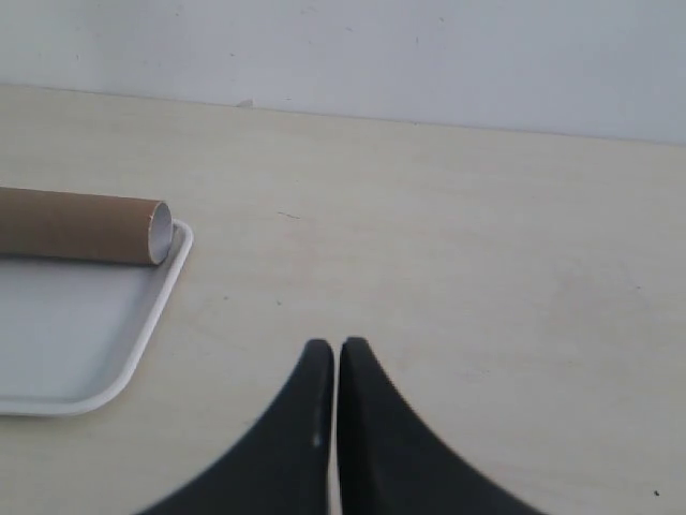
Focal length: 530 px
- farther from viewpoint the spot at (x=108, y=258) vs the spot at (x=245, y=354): The spot at (x=108, y=258)
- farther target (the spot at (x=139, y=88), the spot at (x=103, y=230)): The spot at (x=139, y=88)
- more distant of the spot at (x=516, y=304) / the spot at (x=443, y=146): The spot at (x=443, y=146)
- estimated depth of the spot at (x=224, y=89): 67.1 cm
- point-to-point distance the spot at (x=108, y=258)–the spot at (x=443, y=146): 37.6 cm
